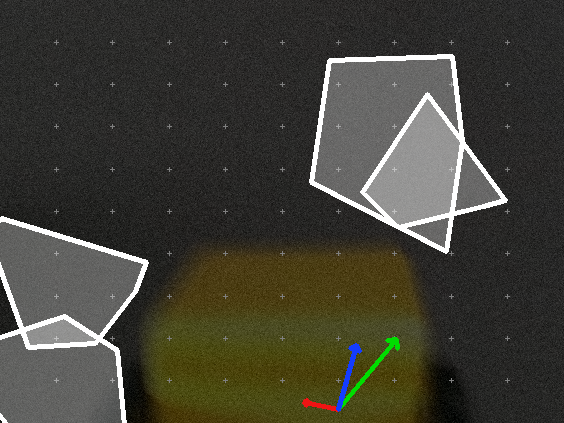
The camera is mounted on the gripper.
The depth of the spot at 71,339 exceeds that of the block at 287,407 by 52 cm.
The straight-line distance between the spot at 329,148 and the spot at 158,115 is 13 cm.
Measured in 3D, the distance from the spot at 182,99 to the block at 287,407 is 47 cm.
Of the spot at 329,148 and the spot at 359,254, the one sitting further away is the spot at 329,148.
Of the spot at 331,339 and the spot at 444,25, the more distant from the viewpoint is the spot at 444,25.
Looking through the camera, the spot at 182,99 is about 59 cm away.
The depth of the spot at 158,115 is 60 cm.
